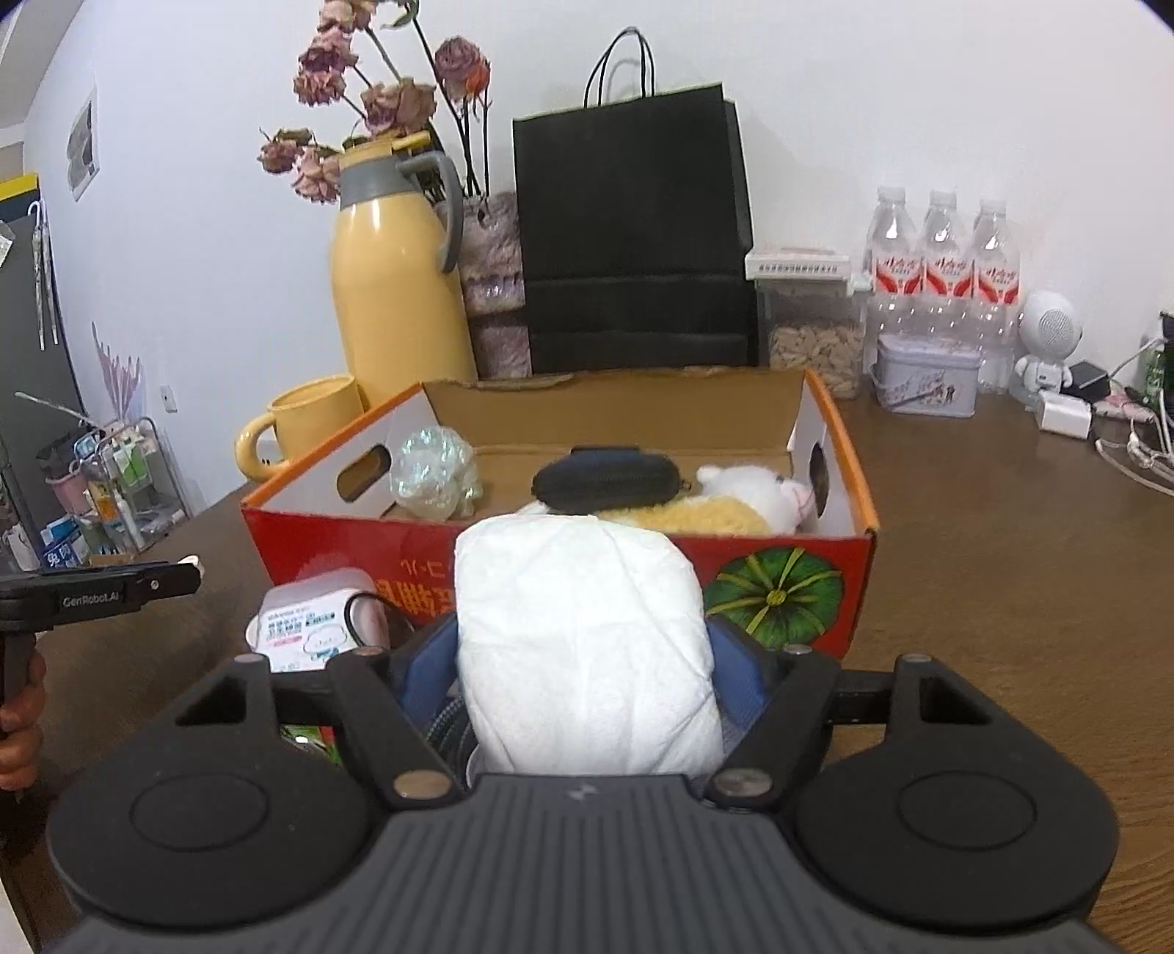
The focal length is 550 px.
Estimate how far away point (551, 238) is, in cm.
56.6
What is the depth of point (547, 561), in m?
0.130
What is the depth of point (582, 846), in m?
0.046
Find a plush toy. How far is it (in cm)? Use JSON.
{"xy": [742, 500], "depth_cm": 25.5}
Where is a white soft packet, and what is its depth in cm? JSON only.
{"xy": [584, 639], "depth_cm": 11.6}
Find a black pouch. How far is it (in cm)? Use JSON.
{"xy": [610, 481], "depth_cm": 25.8}
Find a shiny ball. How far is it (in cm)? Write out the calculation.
Location: (434, 474)
Edges: (390, 485), (475, 464)
Apparent size = √((475 − 390)² + (485 − 464)²) = 88 px
Actual size ≈ 6.0 cm
Distance from the camera = focal length × actual size / apparent size = 550 × 6.0 / 88 = 37.5 cm
